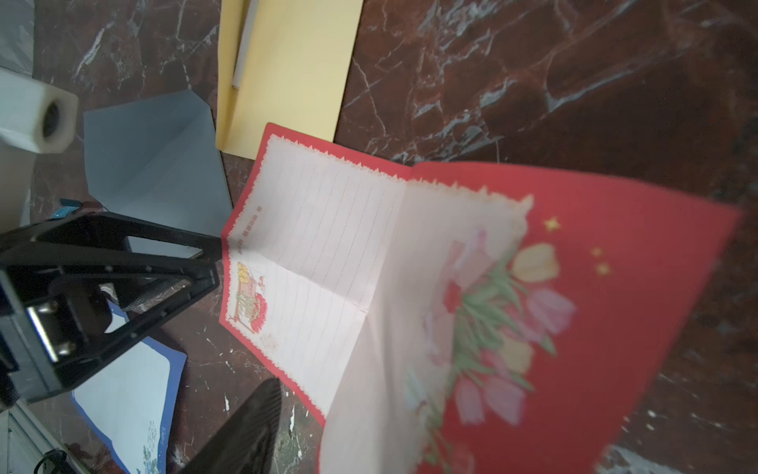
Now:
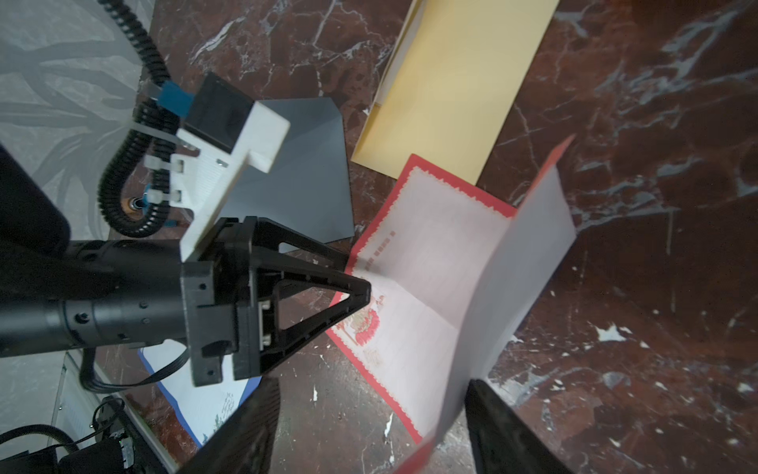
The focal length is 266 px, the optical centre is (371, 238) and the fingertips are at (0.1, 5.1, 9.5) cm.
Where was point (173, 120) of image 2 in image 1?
out of view
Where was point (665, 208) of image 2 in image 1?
[491, 139]
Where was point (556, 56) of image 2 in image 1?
[381, 1]
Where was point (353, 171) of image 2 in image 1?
[227, 163]
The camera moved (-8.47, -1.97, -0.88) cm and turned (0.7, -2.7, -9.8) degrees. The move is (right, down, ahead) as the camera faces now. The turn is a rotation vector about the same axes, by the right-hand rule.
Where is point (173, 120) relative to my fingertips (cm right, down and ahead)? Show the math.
In image 1: out of view, so can't triangulate
Depth ≈ 14.3 cm
Right of the camera ≈ -10.6 cm
Down from the camera ≈ -6.0 cm
From the fingertips = (right, down, depth) − fingertips = (-10.6, -6.0, 14.3) − (0.1, 5.1, 9.5) = (-10.7, -11.1, 4.8) cm
Would the fingertips close on that exact spot? no
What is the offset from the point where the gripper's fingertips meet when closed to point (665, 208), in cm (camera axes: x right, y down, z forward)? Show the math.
In image 1: (491, 139)
Lens distortion: small
Corrected for the turn = (491, 139) rotated by (-0.7, 2.7, 9.8) degrees = (521, 164)
Shift in x = 521 − 665 = -144 px
Pixels from centre = 521 − 371 = 150 px
Depth = (focal length × move right − pixels from centre × move ahead) ÷ shift = (266 × (-8.47) − 150 × (-0.88)) ÷ (-144) = (-2253.02 − (-132)) ÷ (-144) = -2121.02 ÷ (-144) = 14.7 cm
Right of the camera = (x − centre x) × depth ÷ focal length = (665 − 371) × 14.7 ÷ 266 = 16.2 cm
Down from the camera = (y − centre y) × depth ÷ focal length = (208 − 238) × 14.7 ÷ 266 = -1.7 cm
From the fingertips = (right, down, depth) − fingertips = (16.2, -1.7, 14.7) − (0.1, 5.1, 9.5) = (16.1, -6.8, 5.2) cm
Would the fingertips close on that exact spot? no
